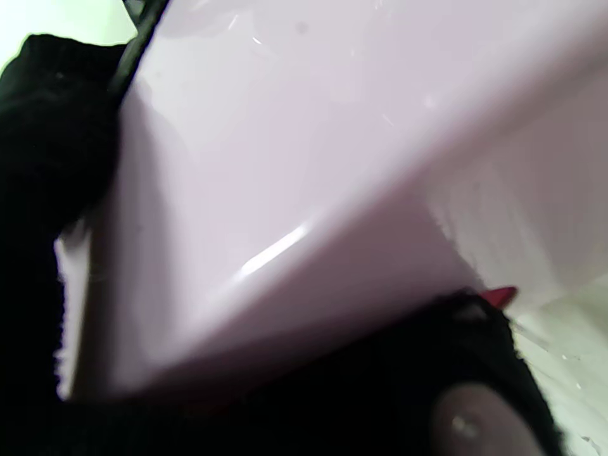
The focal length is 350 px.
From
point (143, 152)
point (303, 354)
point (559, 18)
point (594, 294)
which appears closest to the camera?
point (559, 18)

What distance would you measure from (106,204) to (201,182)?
0.034 m

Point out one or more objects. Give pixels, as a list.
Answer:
- pink box [317,152]

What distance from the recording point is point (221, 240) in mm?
55

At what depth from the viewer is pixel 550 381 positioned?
0.206 meters

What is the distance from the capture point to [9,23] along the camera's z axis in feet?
2.468

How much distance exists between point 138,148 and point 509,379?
89mm

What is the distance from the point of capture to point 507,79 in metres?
0.040

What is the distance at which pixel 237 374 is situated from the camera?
0.185 ft

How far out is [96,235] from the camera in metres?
0.079

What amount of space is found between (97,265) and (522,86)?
8.1cm

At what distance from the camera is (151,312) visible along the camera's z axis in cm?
5.8

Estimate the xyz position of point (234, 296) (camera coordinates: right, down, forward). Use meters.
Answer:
(-0.010, 0.010, 0.049)

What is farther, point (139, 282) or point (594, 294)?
point (594, 294)

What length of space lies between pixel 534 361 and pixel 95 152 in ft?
0.882

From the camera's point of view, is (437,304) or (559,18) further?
(437,304)

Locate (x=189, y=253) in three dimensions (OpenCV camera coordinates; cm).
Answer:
(-1.9, 0.4, 5.8)

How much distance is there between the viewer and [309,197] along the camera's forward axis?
47 mm
